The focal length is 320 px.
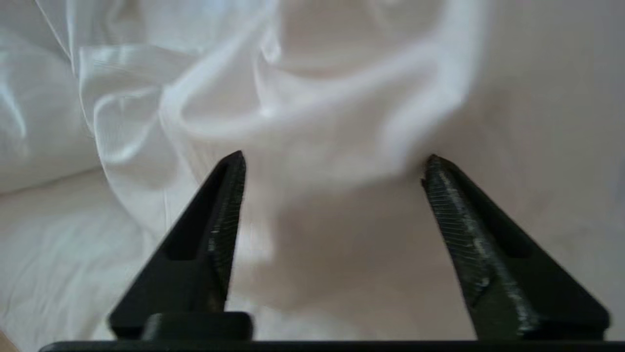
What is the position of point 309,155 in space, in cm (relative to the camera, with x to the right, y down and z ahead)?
(-0.1, -0.9, 13.8)

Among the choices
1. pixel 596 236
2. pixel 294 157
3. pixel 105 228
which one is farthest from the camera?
pixel 105 228

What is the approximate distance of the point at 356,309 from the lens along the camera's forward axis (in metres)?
0.236

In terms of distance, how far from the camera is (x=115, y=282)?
0.944 feet

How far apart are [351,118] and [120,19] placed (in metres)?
0.244

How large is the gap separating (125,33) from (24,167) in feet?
0.579

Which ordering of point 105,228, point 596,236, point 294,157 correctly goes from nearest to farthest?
1. point 294,157
2. point 596,236
3. point 105,228

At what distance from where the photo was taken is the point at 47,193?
34.6cm

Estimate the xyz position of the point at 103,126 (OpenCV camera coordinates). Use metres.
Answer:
(-0.165, -0.040, 0.249)

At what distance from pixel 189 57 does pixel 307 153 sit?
147 mm

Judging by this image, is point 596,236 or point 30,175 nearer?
point 596,236

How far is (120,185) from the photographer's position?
247 millimetres

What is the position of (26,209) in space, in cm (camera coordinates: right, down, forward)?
(-31.0, 3.4, 34.3)

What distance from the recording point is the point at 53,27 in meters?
0.269

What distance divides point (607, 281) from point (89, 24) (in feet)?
1.420

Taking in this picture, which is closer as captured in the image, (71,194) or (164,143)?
(164,143)

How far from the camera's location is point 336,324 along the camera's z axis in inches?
9.19

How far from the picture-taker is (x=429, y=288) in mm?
233

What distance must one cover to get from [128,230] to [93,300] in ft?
0.220

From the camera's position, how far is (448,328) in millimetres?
219

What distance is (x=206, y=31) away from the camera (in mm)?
237

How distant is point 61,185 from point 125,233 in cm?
11.1

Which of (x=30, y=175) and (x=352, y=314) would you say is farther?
(x=30, y=175)
